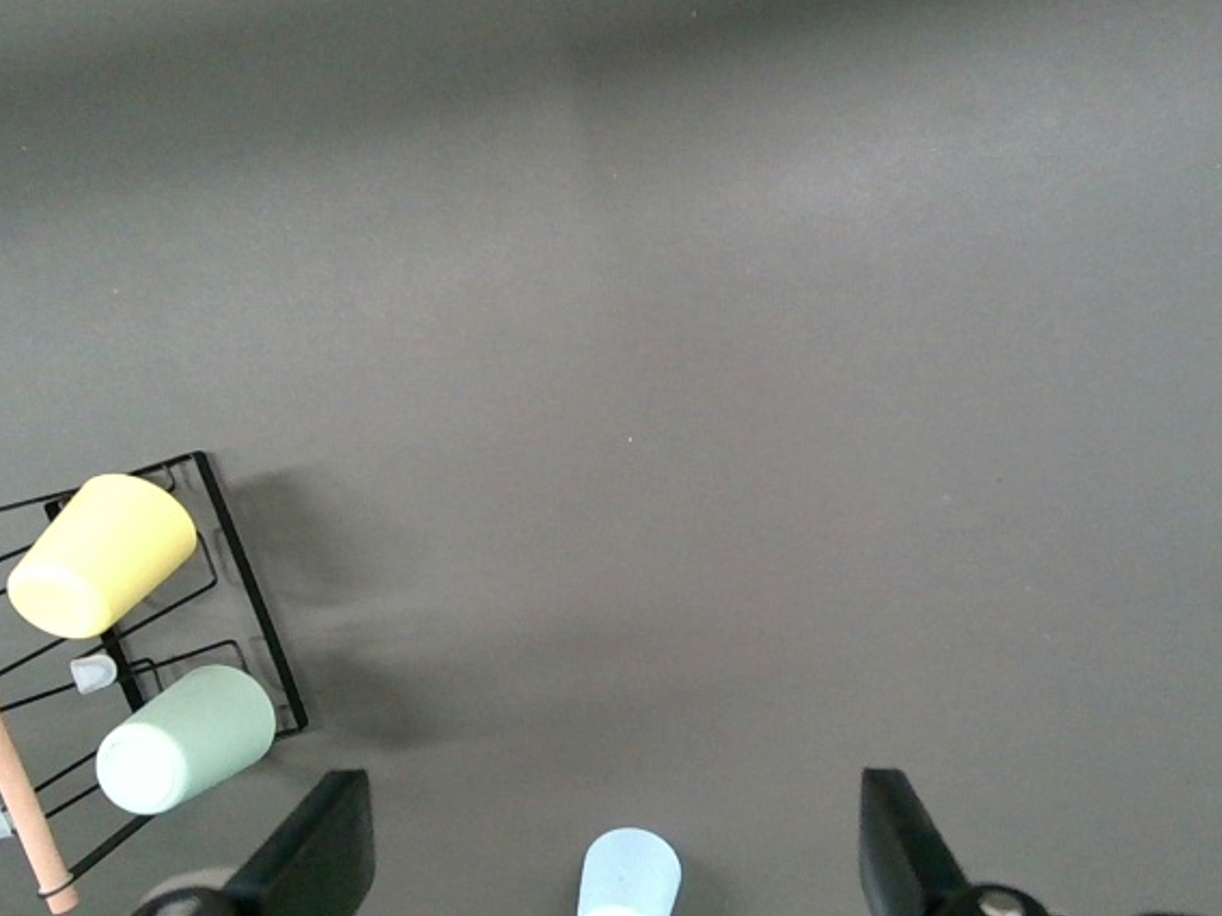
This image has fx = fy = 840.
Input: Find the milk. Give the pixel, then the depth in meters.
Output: No milk in view, so I can't say.
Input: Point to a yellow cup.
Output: 100,554
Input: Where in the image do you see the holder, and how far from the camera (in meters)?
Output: 246,591, 0.632 m
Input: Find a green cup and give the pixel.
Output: 186,736
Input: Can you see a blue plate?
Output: No
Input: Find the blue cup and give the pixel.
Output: 623,901
